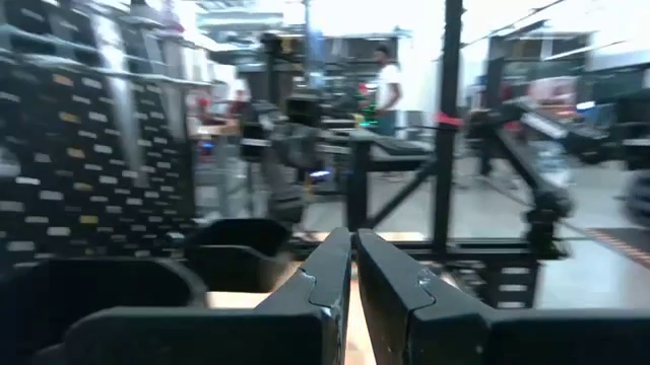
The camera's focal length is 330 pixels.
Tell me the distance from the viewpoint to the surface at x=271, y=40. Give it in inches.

50.0 in

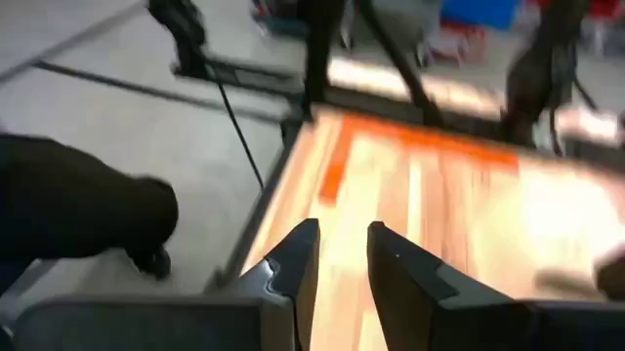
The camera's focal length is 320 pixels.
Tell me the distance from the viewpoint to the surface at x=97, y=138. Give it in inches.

59.6 in

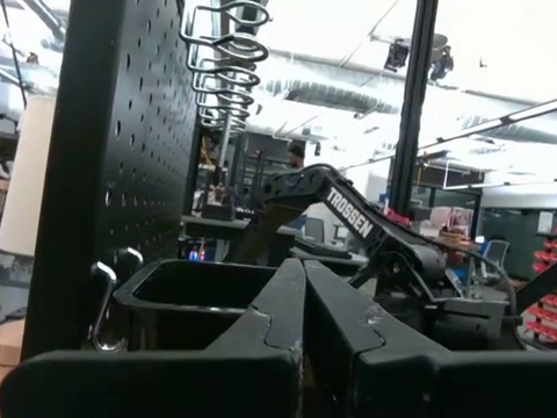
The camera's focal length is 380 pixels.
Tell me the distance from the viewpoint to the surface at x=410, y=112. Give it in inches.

31.4 in

